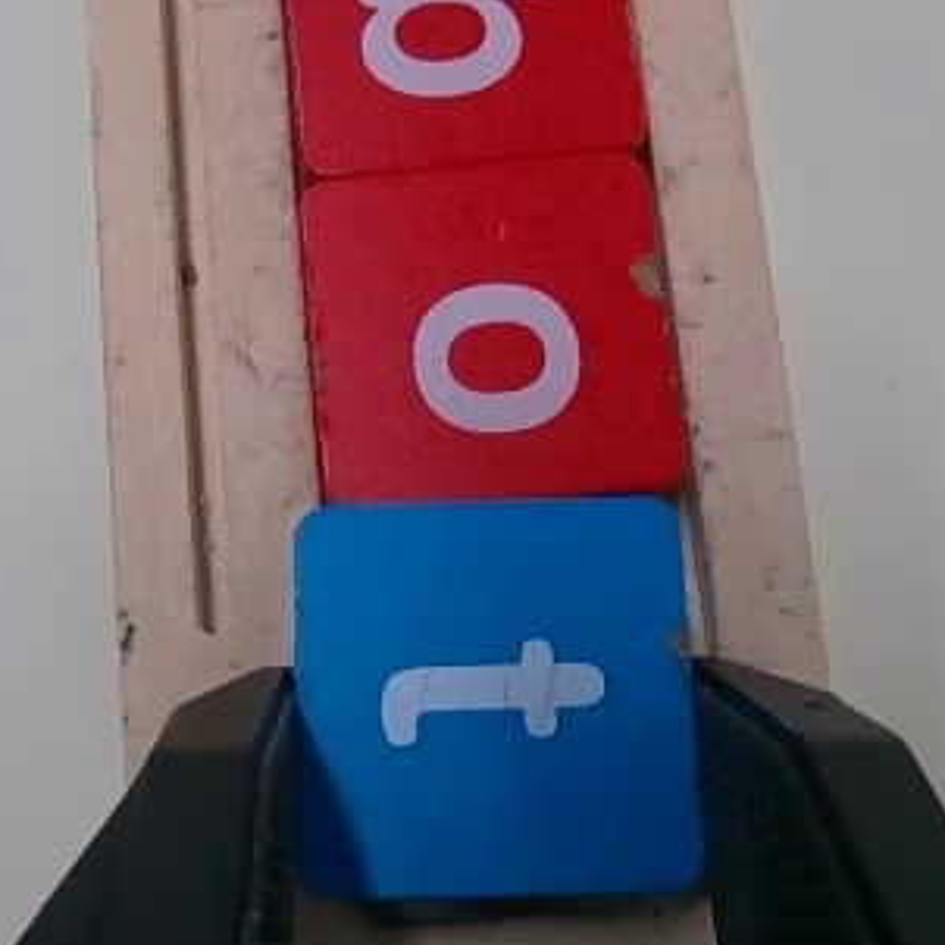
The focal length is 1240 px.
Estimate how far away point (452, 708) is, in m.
0.09
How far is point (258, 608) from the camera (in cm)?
10.7
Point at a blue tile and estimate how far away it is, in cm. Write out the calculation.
Pixel: (492, 677)
Edge pixels: (489, 506), (503, 896)
Size in the image = √((503 - 489)² + (896 - 506)²) = 390 px
True size ≈ 3.0 cm
Depth = focal length × true size / size in the image = 1240 × 3.0 / 390 = 9.5 cm
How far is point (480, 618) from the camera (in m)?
0.09
